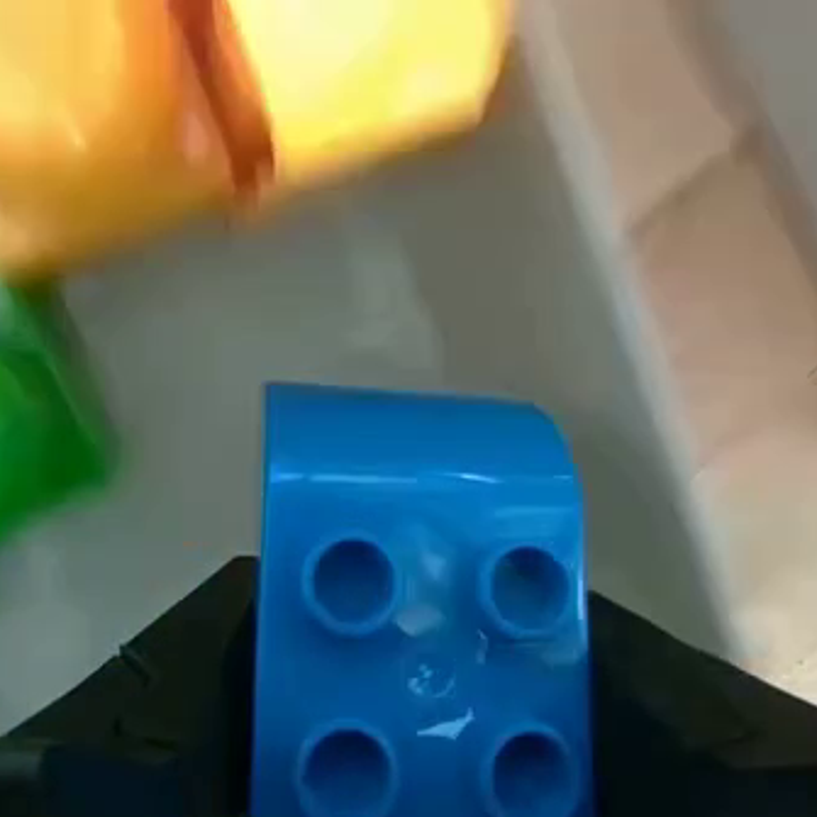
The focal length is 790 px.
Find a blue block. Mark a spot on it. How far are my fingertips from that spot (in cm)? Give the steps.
Where the fingertips would meet: pixel (379, 580), depth ≈ 11.0 cm
Blue block: pixel (423, 737), depth ≈ 7.3 cm
Forward = object depth − fingertip depth = 7.3 − 11.0 = -3.7 cm
Right of the fingertips ≈ 0.1 cm
Down from the fingertips ≈ 0.8 cm
Distance = √(forward² + right² + down²) = √((-3.7)² + 0.1² + 0.8²) = 3.8 cm
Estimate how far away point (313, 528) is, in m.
0.08
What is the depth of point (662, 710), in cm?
6.3
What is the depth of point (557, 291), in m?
0.14
